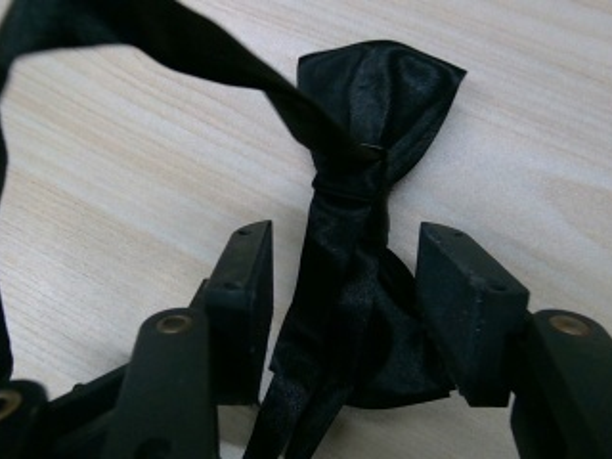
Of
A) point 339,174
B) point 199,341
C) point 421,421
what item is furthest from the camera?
point 421,421

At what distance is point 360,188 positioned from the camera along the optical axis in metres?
0.09

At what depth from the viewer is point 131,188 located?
136 millimetres

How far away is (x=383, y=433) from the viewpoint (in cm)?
11.9

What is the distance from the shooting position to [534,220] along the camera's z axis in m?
0.12

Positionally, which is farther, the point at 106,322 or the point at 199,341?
the point at 106,322

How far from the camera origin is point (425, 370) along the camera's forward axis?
0.302 ft

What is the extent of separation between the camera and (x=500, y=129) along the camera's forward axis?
0.13 meters

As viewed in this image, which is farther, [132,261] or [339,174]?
[132,261]

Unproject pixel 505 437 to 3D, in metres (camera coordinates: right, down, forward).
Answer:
(0.056, 0.058, 0.115)

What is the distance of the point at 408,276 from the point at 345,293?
0.02 metres

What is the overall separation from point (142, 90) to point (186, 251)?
0.186 feet

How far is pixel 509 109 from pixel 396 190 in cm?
4.2

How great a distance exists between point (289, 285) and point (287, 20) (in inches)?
3.42

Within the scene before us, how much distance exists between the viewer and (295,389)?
4.25 inches

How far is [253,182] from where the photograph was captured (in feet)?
0.43

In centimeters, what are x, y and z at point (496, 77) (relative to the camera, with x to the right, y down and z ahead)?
(5.9, -4.7, 12.7)
